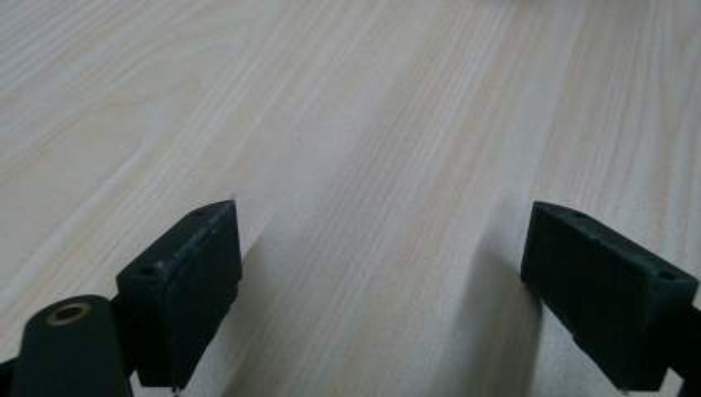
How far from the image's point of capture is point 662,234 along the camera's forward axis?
108 millimetres

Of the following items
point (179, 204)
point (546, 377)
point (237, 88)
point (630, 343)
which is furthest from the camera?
point (237, 88)

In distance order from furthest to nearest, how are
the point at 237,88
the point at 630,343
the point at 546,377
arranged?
the point at 237,88 > the point at 546,377 > the point at 630,343

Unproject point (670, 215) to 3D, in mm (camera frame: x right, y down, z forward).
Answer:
(100, 6, 111)

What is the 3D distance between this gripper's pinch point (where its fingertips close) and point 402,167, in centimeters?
1.9

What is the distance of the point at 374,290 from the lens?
0.100m

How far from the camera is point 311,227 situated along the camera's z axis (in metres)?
0.108

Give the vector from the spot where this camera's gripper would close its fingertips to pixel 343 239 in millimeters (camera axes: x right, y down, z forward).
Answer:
(-12, 6, -6)

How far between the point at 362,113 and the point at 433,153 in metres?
0.029

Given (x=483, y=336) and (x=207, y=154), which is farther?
(x=207, y=154)

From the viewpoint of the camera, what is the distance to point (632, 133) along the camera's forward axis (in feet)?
0.411

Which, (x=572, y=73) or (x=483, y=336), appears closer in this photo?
(x=483, y=336)

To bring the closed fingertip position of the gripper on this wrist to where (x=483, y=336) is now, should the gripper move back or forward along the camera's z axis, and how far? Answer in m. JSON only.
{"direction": "back", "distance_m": 0.018}

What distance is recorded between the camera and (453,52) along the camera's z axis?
0.470ft

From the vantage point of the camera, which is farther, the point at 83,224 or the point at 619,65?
the point at 619,65

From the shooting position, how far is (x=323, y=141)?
12.3 cm

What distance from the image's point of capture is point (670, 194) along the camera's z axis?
114 millimetres

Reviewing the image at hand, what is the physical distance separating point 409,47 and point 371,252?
89 millimetres

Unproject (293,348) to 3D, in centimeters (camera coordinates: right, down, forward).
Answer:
(-1.4, 3.9, 9.3)

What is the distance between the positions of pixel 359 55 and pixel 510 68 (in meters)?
0.059

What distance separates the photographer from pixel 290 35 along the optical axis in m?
0.148

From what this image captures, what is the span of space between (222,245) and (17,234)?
0.079 metres

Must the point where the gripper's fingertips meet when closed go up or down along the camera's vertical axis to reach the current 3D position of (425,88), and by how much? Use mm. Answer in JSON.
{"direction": "up", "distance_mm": 48}

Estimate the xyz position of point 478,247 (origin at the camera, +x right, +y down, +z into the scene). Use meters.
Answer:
(0.038, 0.015, 0.106)

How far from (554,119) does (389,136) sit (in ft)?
0.198

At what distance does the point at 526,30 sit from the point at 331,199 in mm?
114

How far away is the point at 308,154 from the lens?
12.0 centimetres
